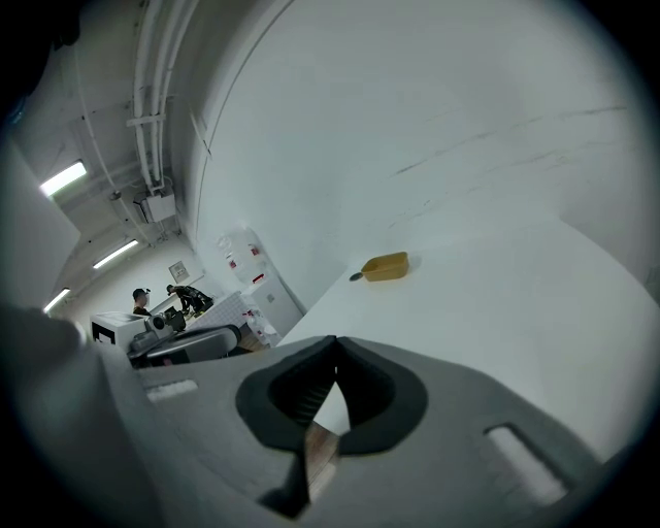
- How far into the scene is the surface at (371, 131), counting from the camera? A rough figure will do.
- Close to 46 cm.
- Please tell me the depth of the surface at (217, 339) as seen from the camera. A rough figure will do.
- Roughly 14 cm.
- When you look at this photo, can you tell me which of the two, the surface at (316, 221) or the surface at (332, 133), is positioned farther away from the camera that took it?
- the surface at (316, 221)
- From where this photo was taken, how far away is the surface at (427, 273)? A rough figure will do.
- 44 cm or so.
- Which would the camera see as farther away: the surface at (389, 218) or the surface at (228, 306)?
- The surface at (228, 306) is more distant.
- how far away is the surface at (316, 221) from the surface at (371, 131)
A rough figure will do.
- Approximately 49 cm.
